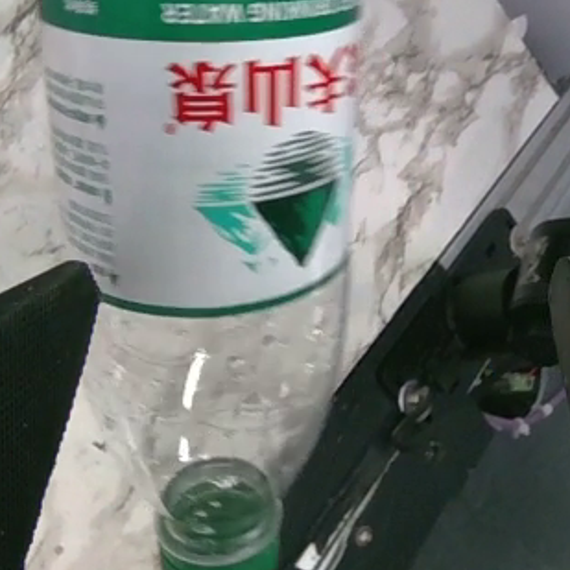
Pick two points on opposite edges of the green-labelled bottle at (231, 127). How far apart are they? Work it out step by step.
Actual size ≈ 5.6 cm
Edge pixels: (50, 127), (355, 127)
Size in pixels = 355 - 50 = 305 px
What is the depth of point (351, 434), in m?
0.536
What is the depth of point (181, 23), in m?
0.130
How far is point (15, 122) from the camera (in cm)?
44.2
